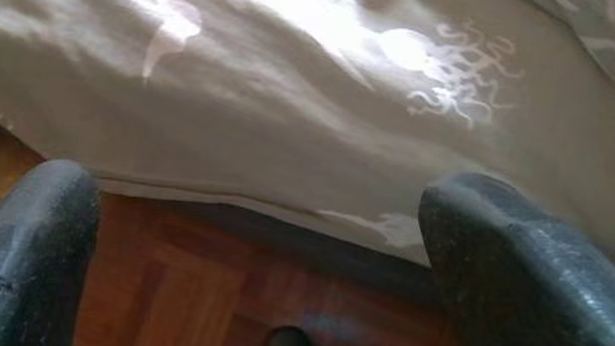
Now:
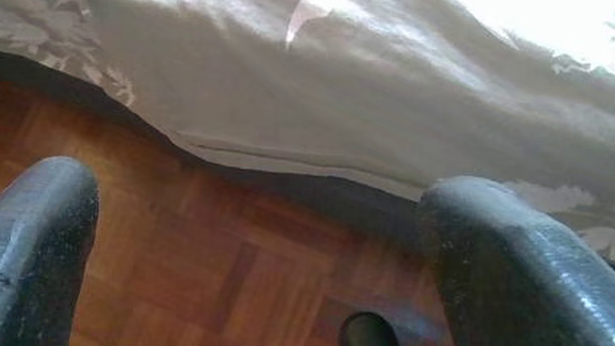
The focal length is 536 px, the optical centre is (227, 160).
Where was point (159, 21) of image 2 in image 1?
[11, 52]
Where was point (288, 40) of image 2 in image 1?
[145, 75]
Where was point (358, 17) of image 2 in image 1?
[214, 54]
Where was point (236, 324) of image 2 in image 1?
[144, 345]
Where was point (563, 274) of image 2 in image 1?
on the gripper
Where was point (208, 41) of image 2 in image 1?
[64, 74]
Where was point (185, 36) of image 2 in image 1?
[40, 68]
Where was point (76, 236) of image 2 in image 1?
on the gripper
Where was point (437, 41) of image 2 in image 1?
[294, 80]
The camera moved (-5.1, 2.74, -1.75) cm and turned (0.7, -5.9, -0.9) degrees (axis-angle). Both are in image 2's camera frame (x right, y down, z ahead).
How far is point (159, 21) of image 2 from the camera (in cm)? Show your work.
In image 1: (11, 52)
Lens distortion: small
Corrected for the turn = (11, 52) rotated by (-0.7, 5.9, 0.9) degrees = (75, 60)
Shift in x = 75 − 159 = -84 px
Pixels from centre = 75 − 227 = -152 px
Depth = (focal length × move right − pixels from centre × move ahead) ÷ shift = (536 × (-5.1) − (-152) × (-1.75)) ÷ (-84) = (-2733.6 − 266) ÷ (-84) = -2999.6 ÷ (-84) = 35.7 cm
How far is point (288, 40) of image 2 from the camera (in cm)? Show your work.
In image 1: (145, 75)
Lens distortion: small
Corrected for the turn = (145, 75) rotated by (-0.7, 5.9, 0.9) degrees = (202, 82)
Shift in x = 202 − 288 = -86 px
Pixels from centre = 202 − 227 = -25 px
Depth = (focal length × move right − pixels from centre × move ahead) ÷ shift = (536 × (-5.1) − (-25) × (-1.75)) ÷ (-86) = (-2733.6 − 43.75) ÷ (-86) = -2777.35 ÷ (-86) = 32.3 cm
